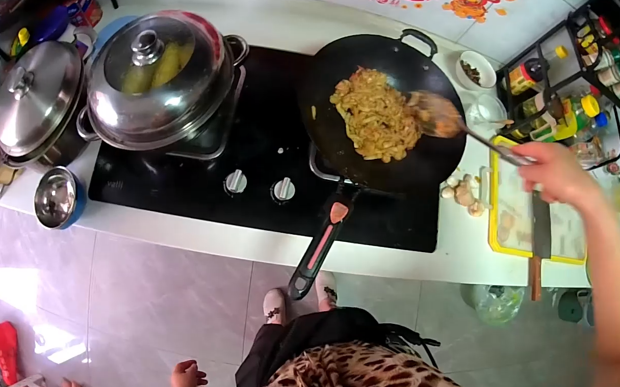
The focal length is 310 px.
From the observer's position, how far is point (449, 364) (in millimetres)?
1453

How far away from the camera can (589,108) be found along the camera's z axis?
507 mm

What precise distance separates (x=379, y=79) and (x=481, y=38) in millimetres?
367

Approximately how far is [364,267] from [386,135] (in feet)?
0.857

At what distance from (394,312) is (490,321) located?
78.1 centimetres

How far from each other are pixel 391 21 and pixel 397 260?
0.580 m

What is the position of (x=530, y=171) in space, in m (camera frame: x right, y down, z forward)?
(0.283, -0.033, 0.332)

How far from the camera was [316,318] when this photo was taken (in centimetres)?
48.8

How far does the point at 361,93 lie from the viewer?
575mm

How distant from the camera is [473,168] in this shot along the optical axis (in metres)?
0.677

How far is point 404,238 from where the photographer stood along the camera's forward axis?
0.609 m

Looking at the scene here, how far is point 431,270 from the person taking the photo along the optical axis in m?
0.601

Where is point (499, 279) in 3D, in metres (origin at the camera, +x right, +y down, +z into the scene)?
(0.446, 0.200, 0.626)

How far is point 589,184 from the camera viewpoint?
238mm

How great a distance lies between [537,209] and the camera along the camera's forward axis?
25.16 inches

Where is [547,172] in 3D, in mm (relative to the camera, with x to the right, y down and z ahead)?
(291, -31, 306)
